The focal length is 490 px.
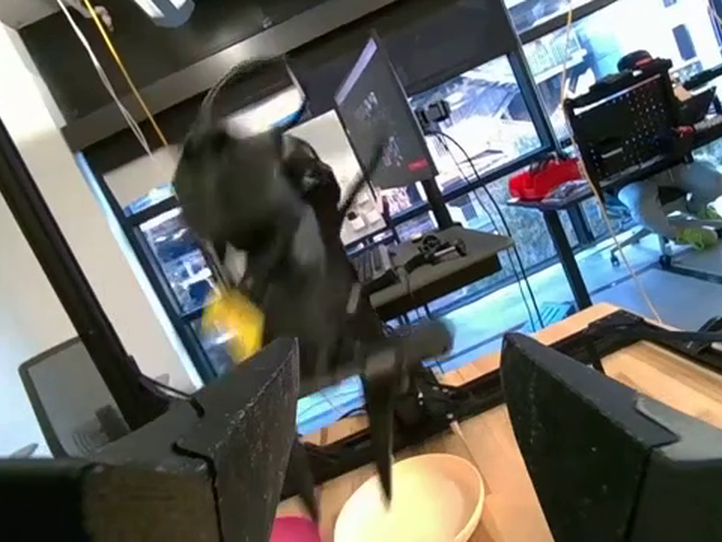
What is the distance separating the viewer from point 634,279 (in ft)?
10.647

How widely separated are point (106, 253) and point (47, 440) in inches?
58.84

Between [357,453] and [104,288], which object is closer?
[357,453]

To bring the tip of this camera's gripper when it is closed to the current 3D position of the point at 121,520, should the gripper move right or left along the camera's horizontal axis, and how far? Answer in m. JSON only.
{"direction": "left", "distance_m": 0.030}

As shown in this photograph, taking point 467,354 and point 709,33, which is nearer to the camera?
point 467,354

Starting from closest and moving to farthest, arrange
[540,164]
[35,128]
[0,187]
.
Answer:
[0,187], [540,164], [35,128]

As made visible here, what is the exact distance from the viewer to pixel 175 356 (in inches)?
137.90

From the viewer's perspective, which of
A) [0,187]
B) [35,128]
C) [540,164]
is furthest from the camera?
[35,128]

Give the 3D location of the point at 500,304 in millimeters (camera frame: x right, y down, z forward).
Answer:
(986, 239, 3459)

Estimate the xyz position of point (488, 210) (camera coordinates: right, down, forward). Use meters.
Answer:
(0.935, -0.449, 3.592)

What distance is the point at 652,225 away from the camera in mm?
3317

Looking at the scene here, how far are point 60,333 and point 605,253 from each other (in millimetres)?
3803

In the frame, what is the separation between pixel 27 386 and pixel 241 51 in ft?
8.151

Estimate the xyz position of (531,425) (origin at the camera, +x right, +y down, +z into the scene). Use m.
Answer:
(0.031, 0.028, 0.089)

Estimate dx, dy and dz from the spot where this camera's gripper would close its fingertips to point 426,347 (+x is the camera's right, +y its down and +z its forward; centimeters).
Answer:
(3.1, 2.8, 19.0)

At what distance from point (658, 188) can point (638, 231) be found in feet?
1.177

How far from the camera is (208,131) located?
28.5cm

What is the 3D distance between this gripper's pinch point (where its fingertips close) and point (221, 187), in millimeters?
194

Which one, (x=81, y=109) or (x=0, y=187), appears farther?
(x=81, y=109)

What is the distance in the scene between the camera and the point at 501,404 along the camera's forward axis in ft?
2.418

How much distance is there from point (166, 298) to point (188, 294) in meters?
0.169

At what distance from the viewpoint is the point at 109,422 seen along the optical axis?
231.1 cm

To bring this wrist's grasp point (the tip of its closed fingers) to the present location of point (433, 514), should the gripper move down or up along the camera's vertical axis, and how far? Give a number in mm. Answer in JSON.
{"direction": "down", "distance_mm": 269}

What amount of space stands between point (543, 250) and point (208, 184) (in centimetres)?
364.8

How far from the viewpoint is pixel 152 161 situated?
11.447ft

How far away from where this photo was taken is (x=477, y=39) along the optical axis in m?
3.469

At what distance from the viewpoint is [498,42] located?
3.476 m
